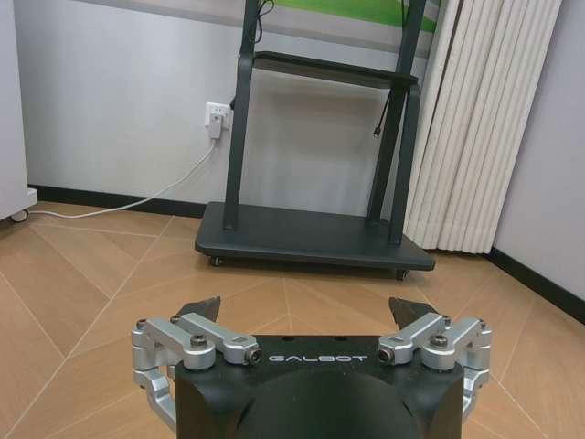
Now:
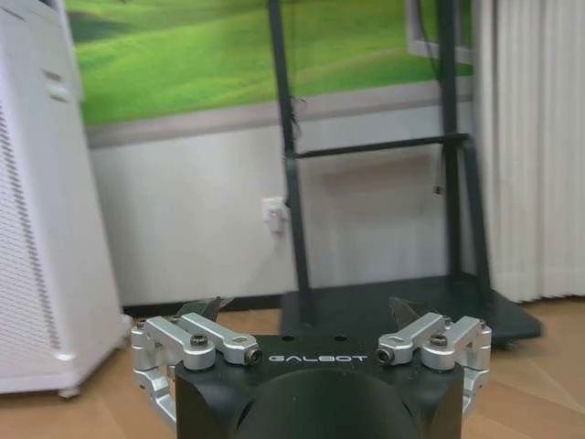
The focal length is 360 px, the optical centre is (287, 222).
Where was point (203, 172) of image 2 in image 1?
[148, 55]
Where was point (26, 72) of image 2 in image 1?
out of view
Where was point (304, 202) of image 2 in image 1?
[249, 116]
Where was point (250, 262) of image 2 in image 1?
[181, 166]
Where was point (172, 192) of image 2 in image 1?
[108, 69]
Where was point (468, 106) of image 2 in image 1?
[423, 62]
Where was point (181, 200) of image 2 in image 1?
[117, 81]
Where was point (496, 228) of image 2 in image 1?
[417, 179]
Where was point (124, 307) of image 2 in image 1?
[30, 184]
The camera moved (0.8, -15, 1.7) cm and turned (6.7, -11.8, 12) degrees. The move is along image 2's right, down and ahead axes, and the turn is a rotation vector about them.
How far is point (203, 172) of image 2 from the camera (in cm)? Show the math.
Same point in image 1: (148, 55)
Lens distortion: small
Without the rotation = (148, 55) rotated by (-6.7, 11.8, -12) degrees = (207, 133)
Parallax in y = 133 − 172 = -39 px
Pixels from centre = 133 − 222 = -89 px
Depth = (focal length × move down − pixels from centre × move ahead) ÷ parallax = (360 × (-15) − (-89) × 1.7) ÷ (-39) = (-5400 − (-151.3)) ÷ (-39) = -5248.7 ÷ (-39) = 134.6 cm
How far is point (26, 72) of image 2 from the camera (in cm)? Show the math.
Same point in image 1: out of view, so can't triangulate
Depth ≈ 87.7 cm
